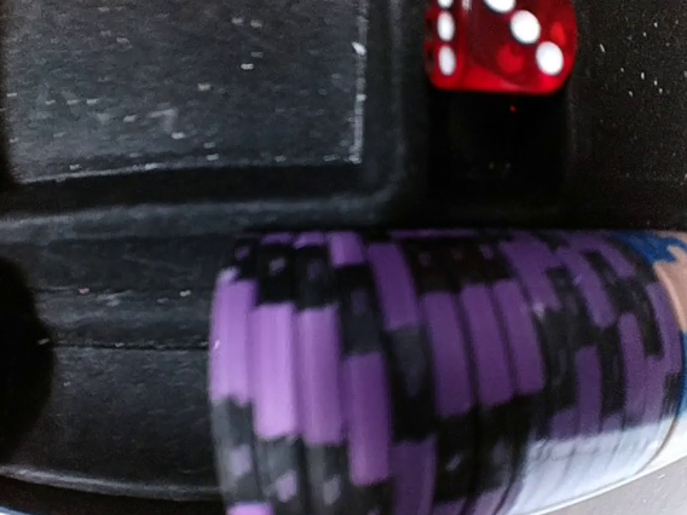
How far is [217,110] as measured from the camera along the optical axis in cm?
5.3

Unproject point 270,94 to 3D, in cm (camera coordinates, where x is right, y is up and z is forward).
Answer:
(-1.0, 2.3, 5.3)

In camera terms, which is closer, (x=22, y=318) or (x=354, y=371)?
(x=354, y=371)

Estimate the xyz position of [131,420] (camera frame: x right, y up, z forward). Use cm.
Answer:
(-3.8, -2.9, 6.3)

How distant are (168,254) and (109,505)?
0.046 meters

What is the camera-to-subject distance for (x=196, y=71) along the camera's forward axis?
0.167ft

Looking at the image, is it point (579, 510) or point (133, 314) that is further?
point (579, 510)

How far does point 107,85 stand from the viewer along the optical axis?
50 millimetres

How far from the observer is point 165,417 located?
6.4 centimetres

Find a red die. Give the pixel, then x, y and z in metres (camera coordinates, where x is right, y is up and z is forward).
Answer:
(502, 30), at (0.019, 0.028, 0.042)

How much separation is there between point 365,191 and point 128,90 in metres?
0.038

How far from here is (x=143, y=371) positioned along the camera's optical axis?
6.6 cm

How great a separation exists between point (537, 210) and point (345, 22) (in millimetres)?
37

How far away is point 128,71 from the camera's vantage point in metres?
0.050

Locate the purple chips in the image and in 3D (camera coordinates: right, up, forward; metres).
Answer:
[423,393], at (0.007, -0.012, 0.034)

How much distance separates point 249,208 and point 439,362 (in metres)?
0.030

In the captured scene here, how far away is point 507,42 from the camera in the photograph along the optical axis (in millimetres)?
43

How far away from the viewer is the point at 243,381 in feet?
0.113

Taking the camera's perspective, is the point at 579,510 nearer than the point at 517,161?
No
